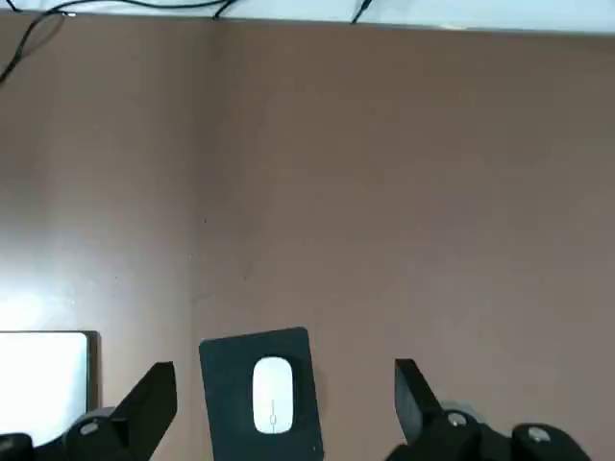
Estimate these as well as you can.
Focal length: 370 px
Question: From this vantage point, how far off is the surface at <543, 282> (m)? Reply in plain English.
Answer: Roughly 0.579 m.

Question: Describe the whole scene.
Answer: A camera looks down on a mostly bare brown surface, with a white mouse on a dark pad near the bottom middle. Black gripper fingers reach in from the bottom on both sides, and a bright, dark-edged panel is partly visible at the lower left. Black cables run along the top edge against a pale background.

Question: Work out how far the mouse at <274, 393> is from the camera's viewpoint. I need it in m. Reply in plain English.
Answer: Around 0.516 m.

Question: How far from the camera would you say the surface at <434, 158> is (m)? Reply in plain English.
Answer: The camera is 0.573 m from the surface at <434, 158>.

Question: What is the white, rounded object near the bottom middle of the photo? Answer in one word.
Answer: Mouse

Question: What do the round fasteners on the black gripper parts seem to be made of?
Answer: They seem to be made of shiny silver-coloured metal.

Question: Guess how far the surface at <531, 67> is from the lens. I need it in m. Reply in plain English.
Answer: Somewhere near 0.581 m.

